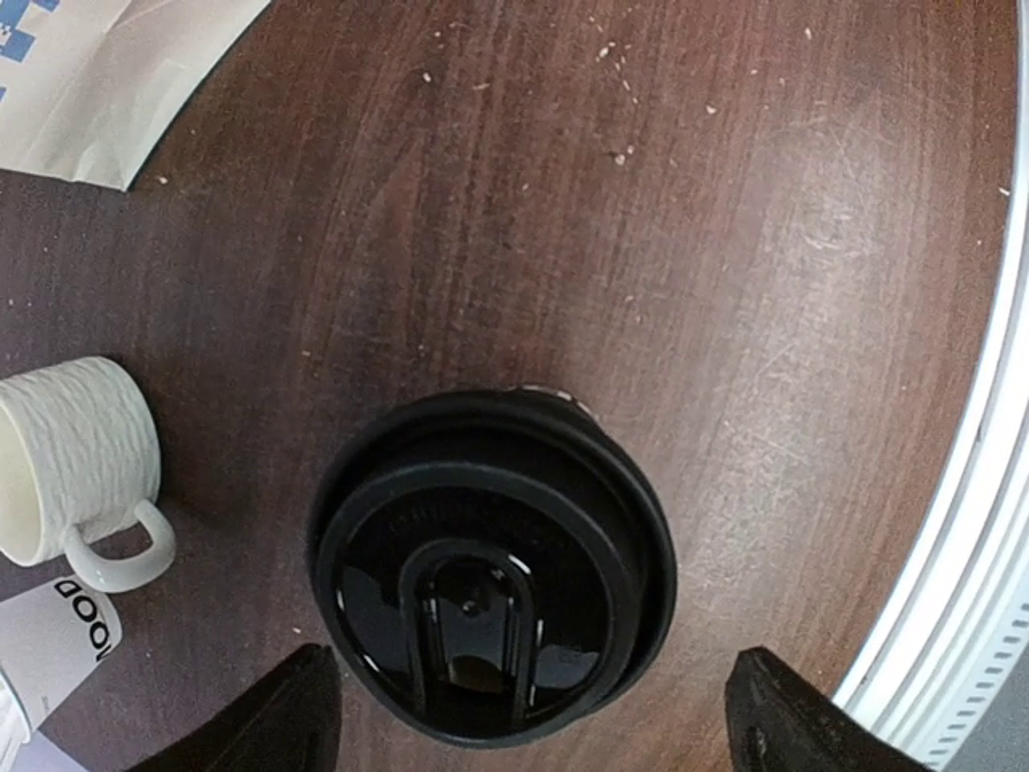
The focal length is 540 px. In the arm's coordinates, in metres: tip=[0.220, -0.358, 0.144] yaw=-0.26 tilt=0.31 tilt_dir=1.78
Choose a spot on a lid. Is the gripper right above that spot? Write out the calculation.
Lid: at (494, 562)
Spot straight below the gripper: (543, 648)
Offset right in the picture: about -0.010 m
Offset up in the picture: about 0.021 m
Picture right, in the arm's axes = (cos(yaw), sin(yaw)) = (cos(-0.26), sin(-0.26)) = (0.966, -0.257)
Picture up, in the arm's axes = (-sin(yaw), cos(yaw)) = (0.257, 0.966)
Move = offset right * picture right + offset up * picture up = -0.010 * (0.966, -0.257) + 0.021 * (0.257, 0.966) = (-0.004, 0.023) m
Target = tip + move = (0.220, -0.358) + (-0.004, 0.023) = (0.216, -0.335) m
Distance to move = sqrt((-0.004)^2 + 0.023^2) = 0.023 m
Lined up (within 0.02 m)? 0.023 >= 0.02, so no
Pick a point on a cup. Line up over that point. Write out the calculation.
Cup: at (84, 631)
Spot straight below the gripper: (543, 648)
Offset right in the picture: about -0.309 m
Offset up in the picture: about -0.121 m, after correcting for the viewing angle (in raw pixels, the point is above the landing spot)
Picture right, in the arm's axes = (cos(yaw), sin(yaw)) = (cos(-0.26), sin(-0.26)) = (0.966, -0.257)
Picture up, in the arm's axes = (-sin(yaw), cos(yaw)) = (0.257, 0.966)
Move = offset right * picture right + offset up * picture up = -0.309 * (0.966, -0.257) + (-0.121) * (0.257, 0.966) = (-0.330, -0.037) m
Target = tip + move = (0.220, -0.358) + (-0.330, -0.037) = (-0.110, -0.395) m
Distance to move = sqrt((-0.330)^2 + (-0.037)^2) = 0.332 m
Lined up already (within 0.02 m)? 0.332 >= 0.02, so no
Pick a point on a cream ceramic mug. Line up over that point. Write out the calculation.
Cream ceramic mug: at (81, 451)
Spot straight below the gripper: (543, 648)
Offset right in the picture: about -0.225 m
Offset up in the picture: about 0.014 m
Picture right, in the arm's axes = (cos(yaw), sin(yaw)) = (cos(-0.26), sin(-0.26)) = (0.966, -0.257)
Picture up, in the arm's axes = (-sin(yaw), cos(yaw)) = (0.257, 0.966)
Move = offset right * picture right + offset up * picture up = -0.225 * (0.966, -0.257) + 0.014 * (0.257, 0.966) = (-0.214, 0.071) m
Target = tip + move = (0.220, -0.358) + (-0.214, 0.071) = (0.006, -0.287) m
Distance to move = sqrt((-0.214)^2 + 0.071^2) = 0.225 m
Lined up already (within 0.02 m)? 0.225 >= 0.02, so no
